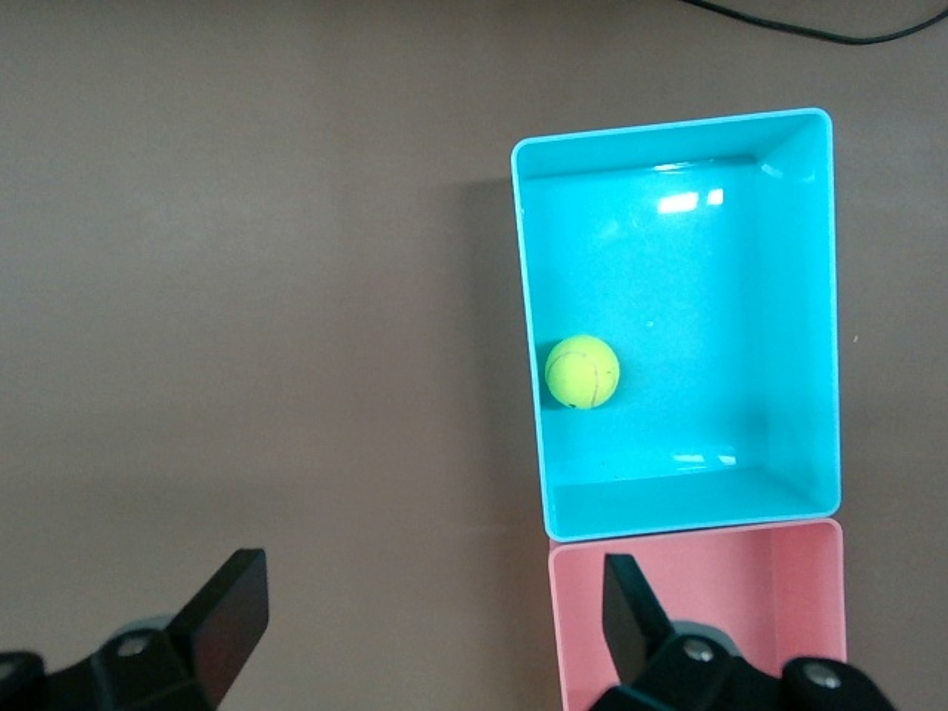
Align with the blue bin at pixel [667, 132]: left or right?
right
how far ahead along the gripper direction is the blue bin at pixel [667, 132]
28.6 centimeters
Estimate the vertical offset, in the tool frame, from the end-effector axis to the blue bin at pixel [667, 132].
up 19.6 centimeters
